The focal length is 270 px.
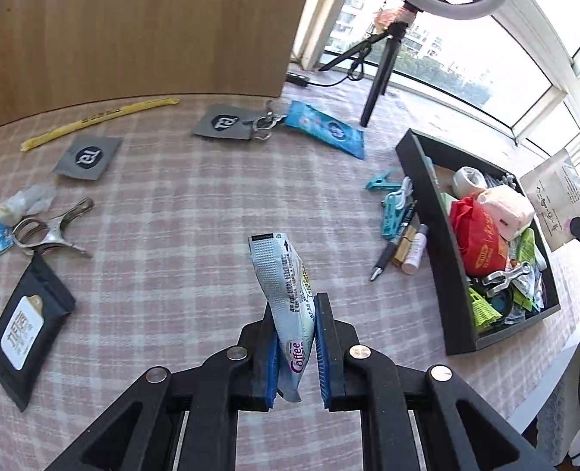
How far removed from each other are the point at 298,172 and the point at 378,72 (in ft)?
0.731

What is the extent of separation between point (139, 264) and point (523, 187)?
86.6cm

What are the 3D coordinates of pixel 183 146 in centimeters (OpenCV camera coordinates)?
(-12.8, -10.6, 28.7)

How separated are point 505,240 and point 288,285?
0.391 meters

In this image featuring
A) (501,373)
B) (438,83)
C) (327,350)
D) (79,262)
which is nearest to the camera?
(327,350)

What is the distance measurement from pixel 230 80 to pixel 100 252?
0.281 metres

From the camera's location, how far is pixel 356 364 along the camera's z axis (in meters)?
0.072

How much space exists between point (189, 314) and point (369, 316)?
0.173 metres

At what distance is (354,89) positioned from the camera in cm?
44.3

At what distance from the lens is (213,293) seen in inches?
8.89

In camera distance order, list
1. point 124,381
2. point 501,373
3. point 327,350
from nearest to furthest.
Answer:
point 327,350 < point 124,381 < point 501,373

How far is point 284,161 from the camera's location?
312mm

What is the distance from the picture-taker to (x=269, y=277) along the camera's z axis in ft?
0.297

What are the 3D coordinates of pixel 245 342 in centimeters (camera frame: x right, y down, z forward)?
(-1.6, 3.7, 8.7)

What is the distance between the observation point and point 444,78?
542 mm

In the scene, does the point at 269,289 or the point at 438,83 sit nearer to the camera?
the point at 269,289

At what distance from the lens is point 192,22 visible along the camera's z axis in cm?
24.0

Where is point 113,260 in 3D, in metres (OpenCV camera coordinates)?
(-0.167, 0.024, 0.211)

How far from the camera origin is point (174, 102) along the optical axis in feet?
1.013

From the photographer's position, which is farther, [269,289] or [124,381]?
[124,381]

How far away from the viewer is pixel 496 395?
0.239 m

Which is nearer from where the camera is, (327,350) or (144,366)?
(327,350)

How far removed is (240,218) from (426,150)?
1.048 feet
